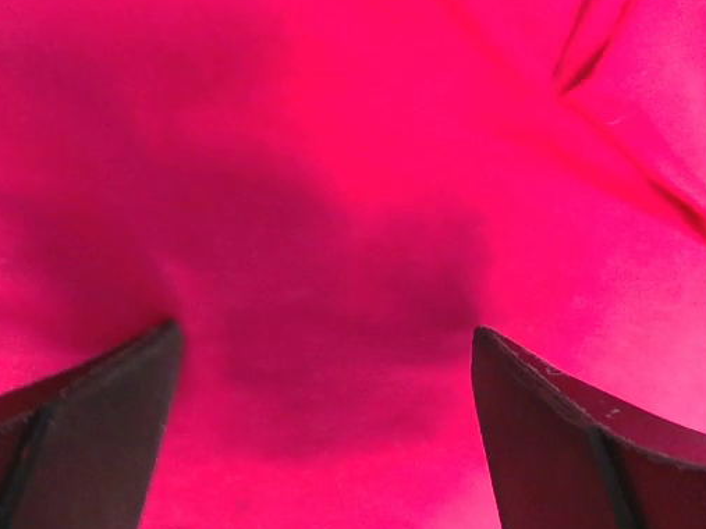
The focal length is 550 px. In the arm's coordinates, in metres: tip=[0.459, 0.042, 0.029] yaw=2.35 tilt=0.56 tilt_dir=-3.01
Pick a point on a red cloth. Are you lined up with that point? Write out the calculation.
Red cloth: pixel (341, 151)
Where the gripper would land: (310, 316)
Error right in the picture ~ 0.009 m
Error up in the picture ~ 0.047 m
Picture right, in the arm's axes = (cos(yaw), sin(yaw)) = (cos(2.35), sin(2.35)) = (-0.703, 0.711)
Picture up, in the arm's axes = (-sin(yaw), cos(yaw)) = (-0.711, -0.703)
Move = error right * picture right + error up * picture up = 0.009 * (-0.703, 0.711) + 0.047 * (-0.711, -0.703) = (-0.040, -0.027) m
New position = tip + move = (0.459, 0.042) + (-0.040, -0.027) = (0.419, 0.015) m
Distance to move = sqrt((-0.040)**2 + (-0.027)**2) = 0.048 m
Lined up (within 0.02 m)? 0.048 >= 0.02, so no
